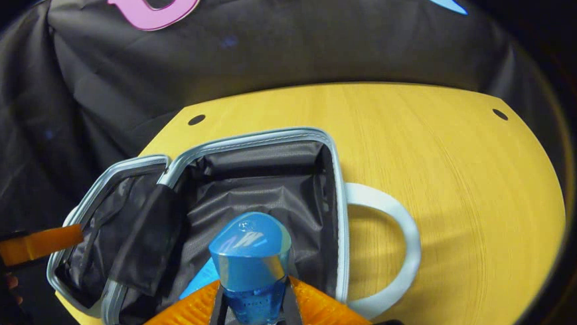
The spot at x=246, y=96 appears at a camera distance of 62cm.
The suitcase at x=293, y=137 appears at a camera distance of 28cm.
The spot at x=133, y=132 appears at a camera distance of 70cm.
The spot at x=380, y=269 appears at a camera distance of 20cm.
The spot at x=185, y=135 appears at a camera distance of 52cm.
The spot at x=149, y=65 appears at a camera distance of 50cm.
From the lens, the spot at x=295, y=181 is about 31cm away.
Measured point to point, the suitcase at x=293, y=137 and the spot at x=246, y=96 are 40cm apart.
